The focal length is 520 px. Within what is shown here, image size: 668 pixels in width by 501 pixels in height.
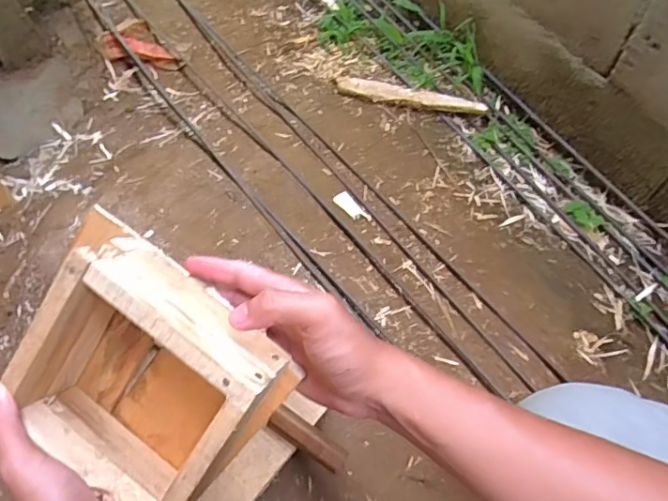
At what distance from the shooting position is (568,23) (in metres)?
0.76

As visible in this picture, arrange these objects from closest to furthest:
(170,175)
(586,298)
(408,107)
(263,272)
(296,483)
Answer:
(263,272) → (296,483) → (586,298) → (170,175) → (408,107)

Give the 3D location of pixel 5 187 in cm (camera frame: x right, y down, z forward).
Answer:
(-55.5, -10.7, 88.4)

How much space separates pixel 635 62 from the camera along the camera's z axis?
69.8 centimetres

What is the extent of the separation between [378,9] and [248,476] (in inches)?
37.42

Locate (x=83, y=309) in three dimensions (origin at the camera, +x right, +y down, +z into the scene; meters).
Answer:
(-0.173, 0.041, 0.362)

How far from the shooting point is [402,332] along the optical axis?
768 millimetres

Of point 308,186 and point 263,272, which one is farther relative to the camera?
point 308,186

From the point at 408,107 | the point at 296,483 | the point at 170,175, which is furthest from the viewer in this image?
the point at 408,107

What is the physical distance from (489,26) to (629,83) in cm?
28.2

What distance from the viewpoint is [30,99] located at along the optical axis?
993mm

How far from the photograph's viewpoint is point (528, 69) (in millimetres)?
875

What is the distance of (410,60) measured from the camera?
1.04m

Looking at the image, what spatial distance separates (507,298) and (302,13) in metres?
0.80

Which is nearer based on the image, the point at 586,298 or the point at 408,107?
the point at 586,298

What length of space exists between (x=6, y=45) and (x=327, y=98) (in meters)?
0.60

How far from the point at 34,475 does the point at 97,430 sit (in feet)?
0.23

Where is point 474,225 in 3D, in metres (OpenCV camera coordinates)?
(0.230, -0.041, 0.857)

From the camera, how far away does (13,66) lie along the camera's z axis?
1.00 m

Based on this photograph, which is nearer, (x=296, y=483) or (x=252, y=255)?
(x=296, y=483)

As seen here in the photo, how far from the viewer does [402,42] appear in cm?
105.7

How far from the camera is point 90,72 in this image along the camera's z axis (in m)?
1.06

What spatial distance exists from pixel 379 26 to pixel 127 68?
1.718ft
